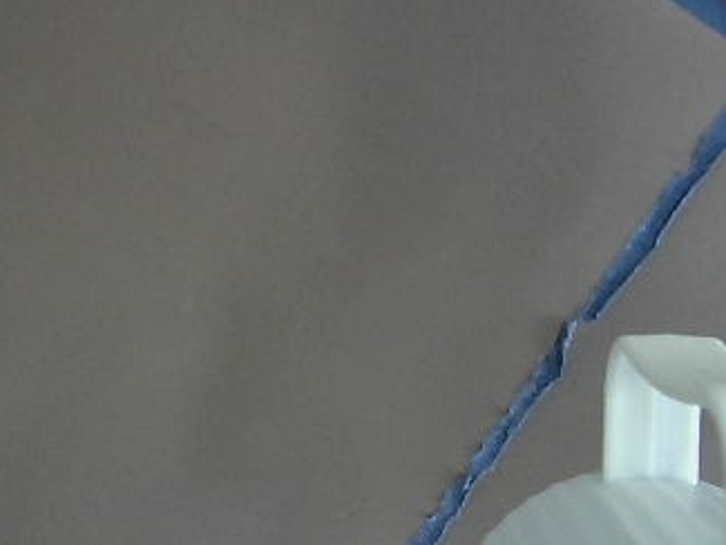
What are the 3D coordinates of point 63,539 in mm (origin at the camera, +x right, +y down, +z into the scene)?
(-102, 91, 357)

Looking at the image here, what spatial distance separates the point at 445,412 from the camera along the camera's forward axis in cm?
34.8

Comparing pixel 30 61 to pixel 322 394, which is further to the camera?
pixel 322 394

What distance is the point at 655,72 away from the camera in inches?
12.73

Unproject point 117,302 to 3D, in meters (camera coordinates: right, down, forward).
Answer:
(-0.079, 0.010, 0.339)

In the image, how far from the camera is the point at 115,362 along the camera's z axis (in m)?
0.343

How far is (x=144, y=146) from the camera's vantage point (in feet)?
1.074

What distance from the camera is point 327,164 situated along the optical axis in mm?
329

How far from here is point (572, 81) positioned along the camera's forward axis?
0.324m

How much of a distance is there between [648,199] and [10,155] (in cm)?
20.2

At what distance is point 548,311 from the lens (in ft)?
1.118

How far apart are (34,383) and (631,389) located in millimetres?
213

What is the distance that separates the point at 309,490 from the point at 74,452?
0.079 metres

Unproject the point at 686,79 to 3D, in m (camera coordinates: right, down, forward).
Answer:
(0.102, -0.061, 0.324)

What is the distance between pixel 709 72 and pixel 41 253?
8.60 inches

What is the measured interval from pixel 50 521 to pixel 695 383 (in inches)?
10.17

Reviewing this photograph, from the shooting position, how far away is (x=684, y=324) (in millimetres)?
342

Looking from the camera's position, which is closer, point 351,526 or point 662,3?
point 662,3

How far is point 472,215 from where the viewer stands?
333 mm

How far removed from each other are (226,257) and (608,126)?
12.9cm
